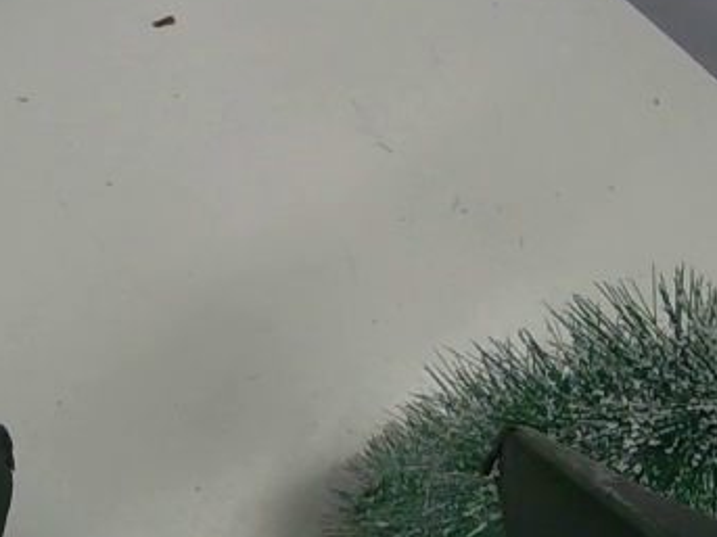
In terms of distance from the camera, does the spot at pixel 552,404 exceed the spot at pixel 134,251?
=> No.
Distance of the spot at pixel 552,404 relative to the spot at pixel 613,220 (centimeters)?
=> 42.9 centimetres.
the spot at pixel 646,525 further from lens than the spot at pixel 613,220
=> No.
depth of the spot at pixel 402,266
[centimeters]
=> 60.3 centimetres.
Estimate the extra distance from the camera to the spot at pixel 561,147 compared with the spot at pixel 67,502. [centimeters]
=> 22.2 centimetres.
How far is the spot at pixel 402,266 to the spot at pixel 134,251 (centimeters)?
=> 19.1 centimetres.
